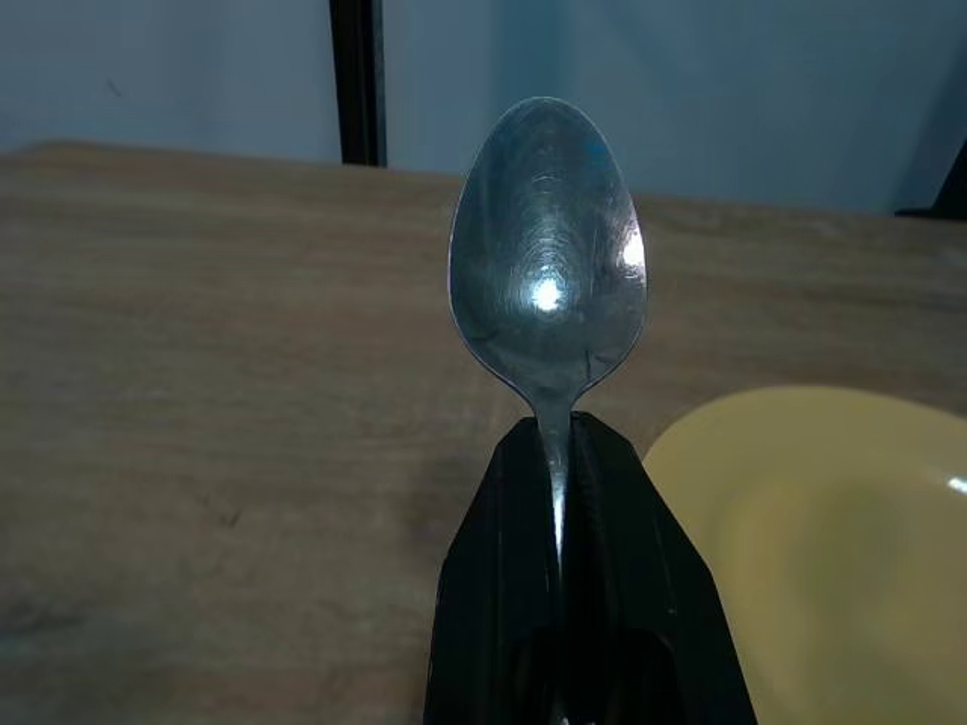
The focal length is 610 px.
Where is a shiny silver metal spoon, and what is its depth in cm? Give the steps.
Location: (549, 278)
Edge pixels: (460, 329), (639, 329)
Size in the image = 639 - 460 = 179 px
Physical size ≈ 3.6 cm
Depth = focal length · physical size / size in the image = 610 · 3.6 / 179 = 12.3 cm
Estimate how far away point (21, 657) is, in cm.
17.5
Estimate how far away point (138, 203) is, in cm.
41.3
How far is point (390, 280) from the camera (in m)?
0.355
